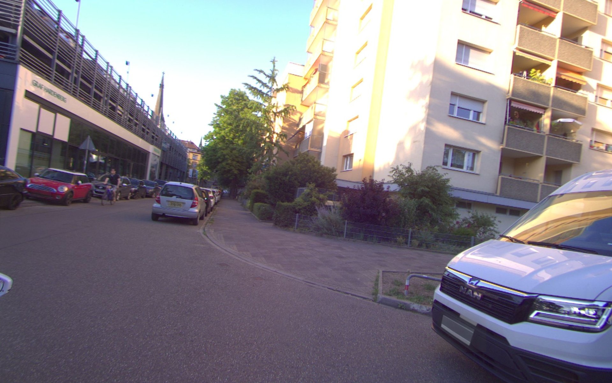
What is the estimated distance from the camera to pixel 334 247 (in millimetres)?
10643

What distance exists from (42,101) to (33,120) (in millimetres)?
1160

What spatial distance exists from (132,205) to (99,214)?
6.22m

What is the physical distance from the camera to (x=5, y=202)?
10.1 meters

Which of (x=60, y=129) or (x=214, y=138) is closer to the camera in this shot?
(x=60, y=129)

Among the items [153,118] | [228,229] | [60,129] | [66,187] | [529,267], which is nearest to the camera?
[529,267]

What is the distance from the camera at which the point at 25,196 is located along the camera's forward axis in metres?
11.0

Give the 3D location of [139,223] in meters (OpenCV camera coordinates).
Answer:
(-5.93, 0.79, 11.12)

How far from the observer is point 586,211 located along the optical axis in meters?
4.29

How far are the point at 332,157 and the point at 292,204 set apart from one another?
1309 centimetres

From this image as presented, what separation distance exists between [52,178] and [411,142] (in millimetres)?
17808

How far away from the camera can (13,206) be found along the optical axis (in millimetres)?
10507

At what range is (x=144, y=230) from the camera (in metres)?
9.81

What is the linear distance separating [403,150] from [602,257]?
16.6 metres

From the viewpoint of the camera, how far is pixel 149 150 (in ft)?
132

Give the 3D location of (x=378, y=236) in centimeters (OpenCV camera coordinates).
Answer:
(308, 152, 1362)

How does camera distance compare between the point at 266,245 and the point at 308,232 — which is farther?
the point at 308,232

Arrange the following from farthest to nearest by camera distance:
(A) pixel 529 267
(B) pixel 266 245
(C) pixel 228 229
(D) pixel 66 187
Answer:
(D) pixel 66 187 → (C) pixel 228 229 → (B) pixel 266 245 → (A) pixel 529 267

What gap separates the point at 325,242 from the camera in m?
11.5

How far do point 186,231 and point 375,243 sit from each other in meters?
6.97

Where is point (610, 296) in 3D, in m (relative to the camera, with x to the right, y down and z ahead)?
(2.24, 0.69, 2.33)

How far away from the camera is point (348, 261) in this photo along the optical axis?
8.63 metres

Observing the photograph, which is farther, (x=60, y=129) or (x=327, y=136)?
(x=327, y=136)
